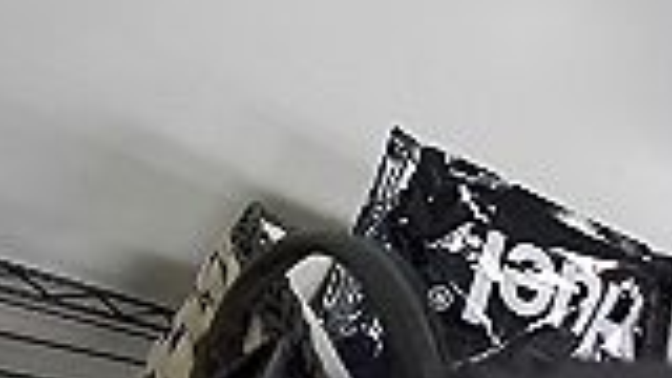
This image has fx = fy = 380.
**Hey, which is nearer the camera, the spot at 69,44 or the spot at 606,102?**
Closer: the spot at 69,44

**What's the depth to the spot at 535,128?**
Close to 502 millimeters.

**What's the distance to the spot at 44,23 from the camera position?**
The depth is 295 millimeters.

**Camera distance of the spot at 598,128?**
The camera is 539 millimeters from the spot at 598,128.

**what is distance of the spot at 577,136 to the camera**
Somewhere near 533 millimeters.

